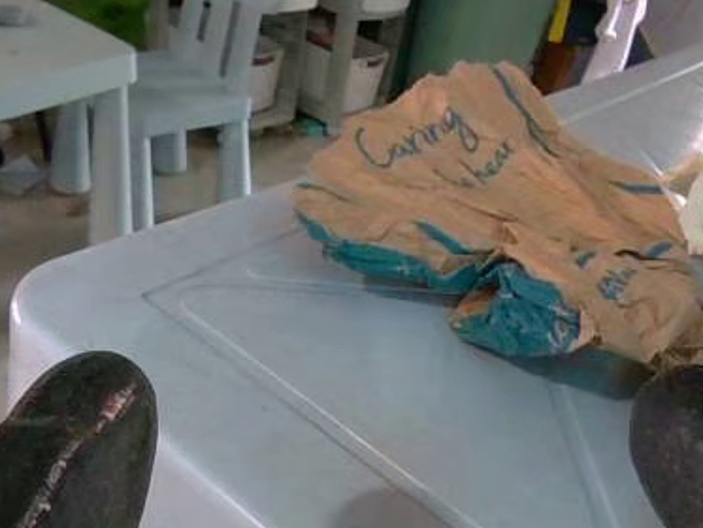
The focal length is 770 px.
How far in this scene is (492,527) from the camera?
16.6 cm

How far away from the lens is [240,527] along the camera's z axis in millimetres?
159

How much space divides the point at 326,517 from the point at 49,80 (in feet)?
3.10

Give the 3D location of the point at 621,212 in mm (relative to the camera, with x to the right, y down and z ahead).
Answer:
(82, -15, 236)

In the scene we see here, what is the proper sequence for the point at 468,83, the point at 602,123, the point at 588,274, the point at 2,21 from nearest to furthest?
the point at 588,274 → the point at 468,83 → the point at 602,123 → the point at 2,21

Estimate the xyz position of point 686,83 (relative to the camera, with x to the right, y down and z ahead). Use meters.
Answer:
(0.248, -0.132, 0.581)

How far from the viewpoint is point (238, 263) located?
0.23 meters

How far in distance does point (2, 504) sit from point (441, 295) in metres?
0.19

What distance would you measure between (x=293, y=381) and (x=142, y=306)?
0.05 m

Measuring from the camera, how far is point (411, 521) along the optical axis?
16.3 centimetres

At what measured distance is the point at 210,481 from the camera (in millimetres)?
163

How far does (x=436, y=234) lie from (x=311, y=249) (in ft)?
0.14

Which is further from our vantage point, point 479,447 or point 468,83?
point 468,83

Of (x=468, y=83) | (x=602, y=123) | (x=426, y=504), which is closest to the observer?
(x=426, y=504)

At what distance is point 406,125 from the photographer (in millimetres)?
271

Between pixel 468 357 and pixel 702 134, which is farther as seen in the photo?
pixel 702 134

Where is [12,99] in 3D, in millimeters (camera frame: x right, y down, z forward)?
(-411, -198, 943)

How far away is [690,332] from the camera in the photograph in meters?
0.21

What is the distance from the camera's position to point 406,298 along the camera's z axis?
0.23 metres

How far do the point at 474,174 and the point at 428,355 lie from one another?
0.07m

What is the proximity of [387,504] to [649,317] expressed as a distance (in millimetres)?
85

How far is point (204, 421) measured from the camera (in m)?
0.17

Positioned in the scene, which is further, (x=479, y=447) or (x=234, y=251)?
(x=234, y=251)
